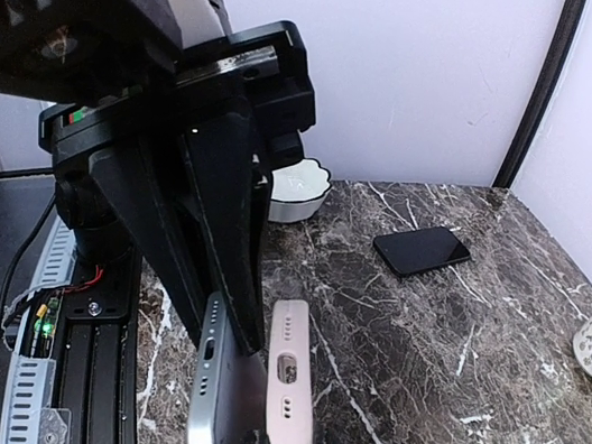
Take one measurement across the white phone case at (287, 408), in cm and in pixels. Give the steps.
Physical span ≈ 1.1 cm
Edge pixels: (267, 408), (312, 408)
Span in the image = 312 − 267 = 45 px
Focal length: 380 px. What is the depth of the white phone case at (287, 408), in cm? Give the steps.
Depth = focal length × physical span ÷ span in the image = 380 × 1.1 ÷ 45 = 9.3 cm
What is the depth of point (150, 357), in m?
0.336
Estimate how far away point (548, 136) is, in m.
0.635
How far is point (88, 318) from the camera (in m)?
0.344
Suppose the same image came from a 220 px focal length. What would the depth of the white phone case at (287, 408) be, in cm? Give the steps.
Depth = focal length × physical span ÷ span in the image = 220 × 1.1 ÷ 45 = 5.4 cm
